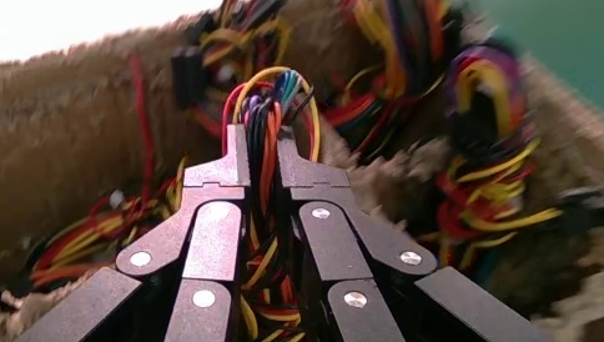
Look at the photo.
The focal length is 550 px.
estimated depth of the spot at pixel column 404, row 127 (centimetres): 28.0
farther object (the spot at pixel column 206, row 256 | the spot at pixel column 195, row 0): spot at pixel column 195, row 0
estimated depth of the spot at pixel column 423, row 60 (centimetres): 23.3
